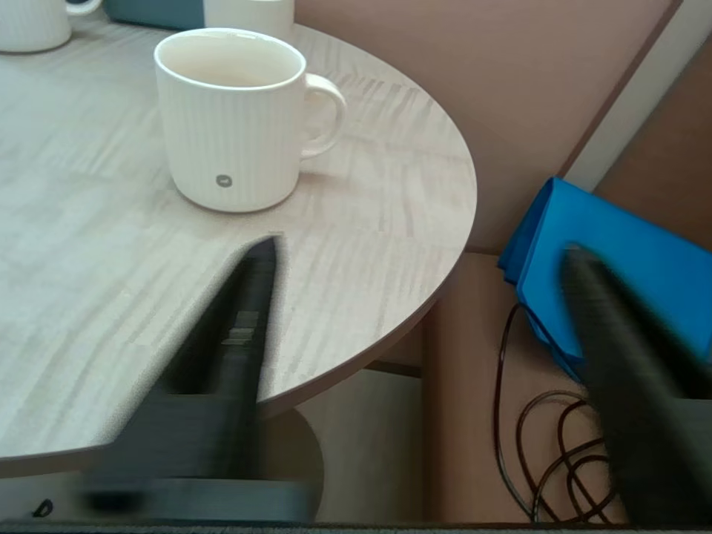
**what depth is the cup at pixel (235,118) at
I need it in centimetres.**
27 cm

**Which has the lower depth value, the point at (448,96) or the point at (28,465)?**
the point at (28,465)

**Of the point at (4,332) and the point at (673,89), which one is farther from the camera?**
the point at (673,89)

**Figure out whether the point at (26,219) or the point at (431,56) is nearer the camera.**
the point at (26,219)

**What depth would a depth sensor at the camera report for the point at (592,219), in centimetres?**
64 cm

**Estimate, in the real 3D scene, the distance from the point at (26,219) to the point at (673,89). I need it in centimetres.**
69 cm

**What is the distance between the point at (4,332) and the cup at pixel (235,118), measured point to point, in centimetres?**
16 cm

